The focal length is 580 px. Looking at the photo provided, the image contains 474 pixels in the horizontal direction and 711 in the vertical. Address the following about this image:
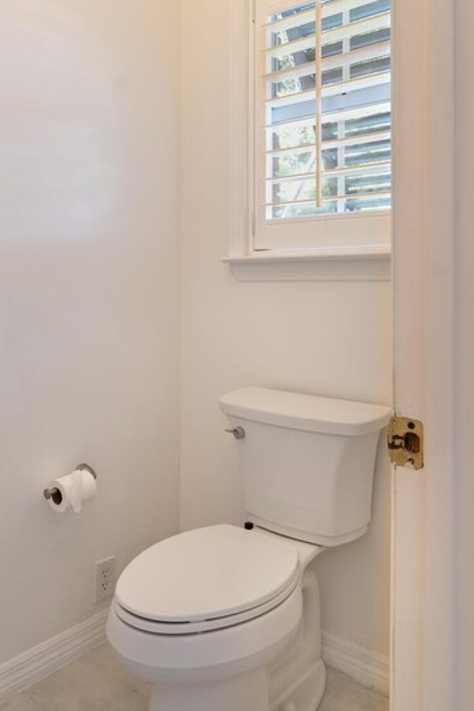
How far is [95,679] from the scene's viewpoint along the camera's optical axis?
168cm

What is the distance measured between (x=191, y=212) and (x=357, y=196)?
0.60 m

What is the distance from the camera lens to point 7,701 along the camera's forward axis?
5.17ft

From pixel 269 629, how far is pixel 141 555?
0.35 meters

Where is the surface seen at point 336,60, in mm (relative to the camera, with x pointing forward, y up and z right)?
(1595, 848, 284)

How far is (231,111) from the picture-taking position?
1.80 meters

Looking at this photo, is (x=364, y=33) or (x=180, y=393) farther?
(x=180, y=393)

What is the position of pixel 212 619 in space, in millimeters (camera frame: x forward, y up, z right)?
(1219, -511, -53)

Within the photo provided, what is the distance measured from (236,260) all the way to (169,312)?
325 millimetres

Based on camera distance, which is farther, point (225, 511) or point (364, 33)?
point (225, 511)

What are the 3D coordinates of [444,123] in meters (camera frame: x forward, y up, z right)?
(0.67, 0.27, 0.24)

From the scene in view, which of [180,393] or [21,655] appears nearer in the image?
[21,655]

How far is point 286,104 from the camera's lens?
1726mm

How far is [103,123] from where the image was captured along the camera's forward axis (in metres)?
1.67

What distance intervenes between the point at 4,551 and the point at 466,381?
1301 mm

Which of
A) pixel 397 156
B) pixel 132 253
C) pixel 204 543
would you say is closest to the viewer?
pixel 397 156

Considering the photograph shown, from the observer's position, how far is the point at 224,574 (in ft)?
4.47

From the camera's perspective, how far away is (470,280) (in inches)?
26.6

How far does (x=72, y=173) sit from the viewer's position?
5.24 feet

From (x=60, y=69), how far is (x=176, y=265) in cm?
73

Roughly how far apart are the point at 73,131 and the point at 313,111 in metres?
0.71

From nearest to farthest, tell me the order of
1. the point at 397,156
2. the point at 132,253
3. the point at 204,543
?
1. the point at 397,156
2. the point at 204,543
3. the point at 132,253

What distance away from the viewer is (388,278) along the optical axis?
154 centimetres
